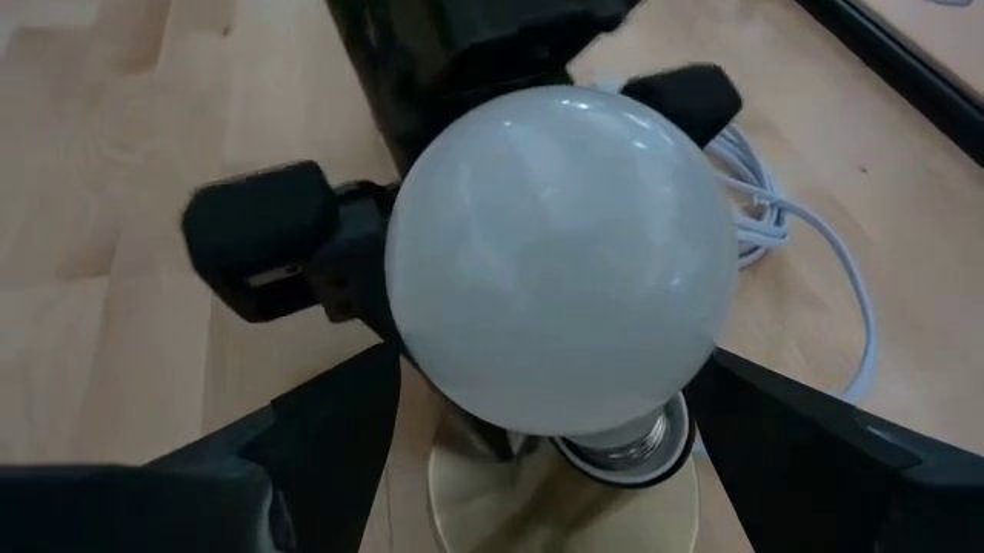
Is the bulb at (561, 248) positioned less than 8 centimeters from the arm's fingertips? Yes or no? Yes.
